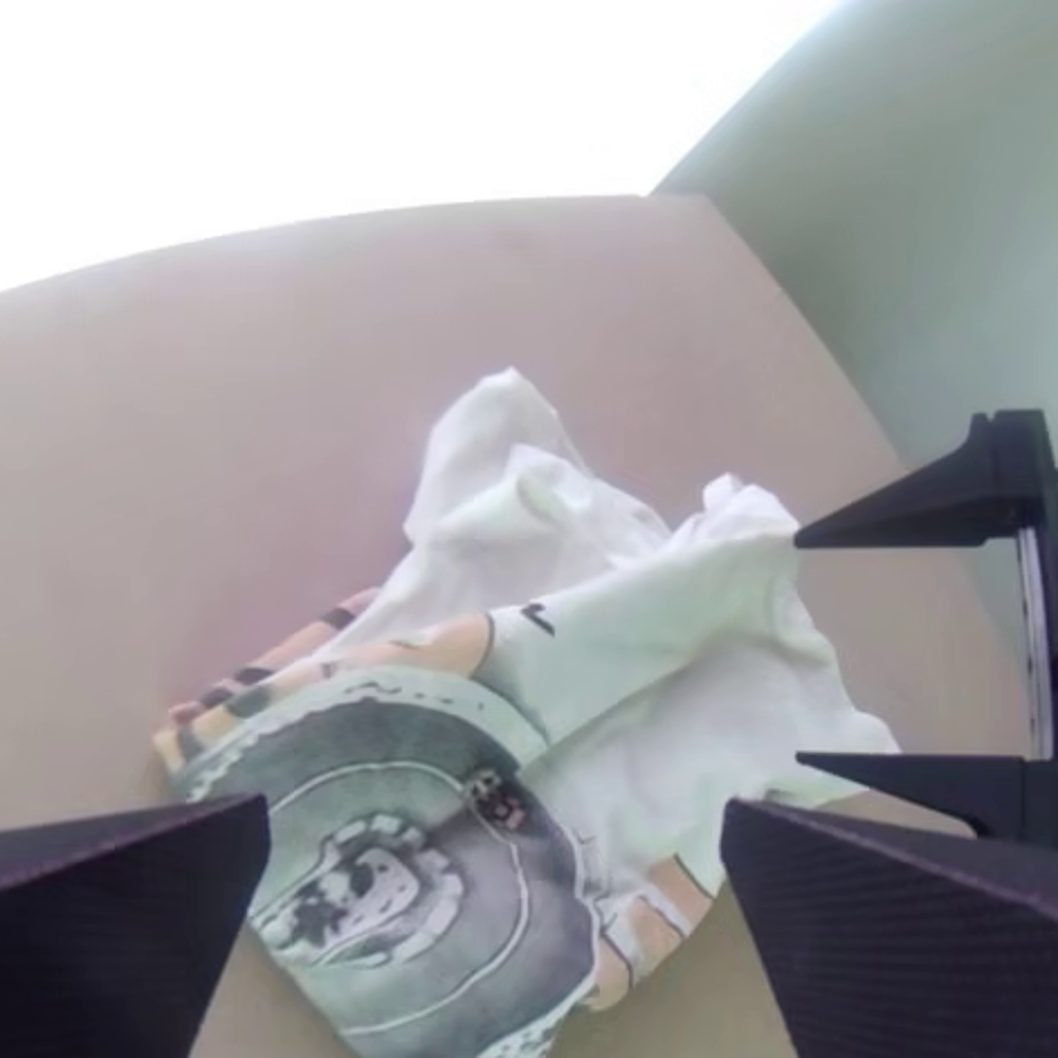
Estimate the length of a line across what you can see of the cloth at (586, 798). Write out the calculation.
Physical size ≈ 17.8 cm
Edge pixels: (387, 577), (697, 921)
Apparent size = √((697 - 387)² + (921 - 577)²) = 463 px
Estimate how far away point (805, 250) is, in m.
1.588
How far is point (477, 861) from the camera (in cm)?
25.0
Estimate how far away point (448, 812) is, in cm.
25.4
